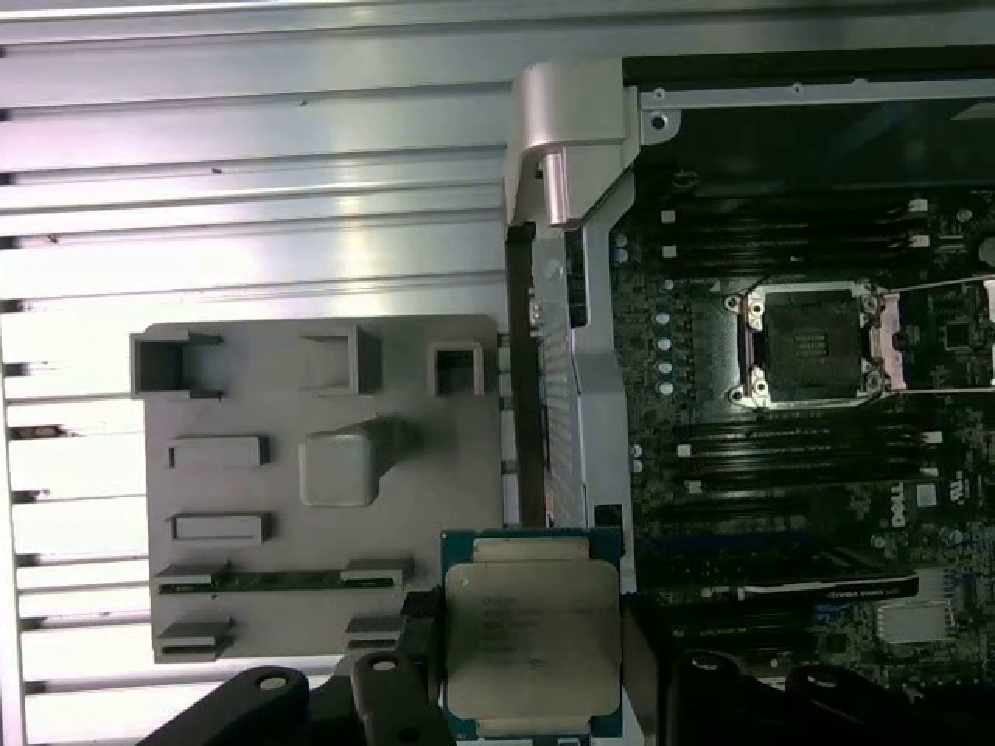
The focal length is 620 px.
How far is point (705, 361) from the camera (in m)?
0.36
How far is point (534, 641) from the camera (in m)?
0.14
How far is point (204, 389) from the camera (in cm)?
37.6
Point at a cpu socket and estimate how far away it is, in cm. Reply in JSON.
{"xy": [802, 333], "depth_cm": 36.8}
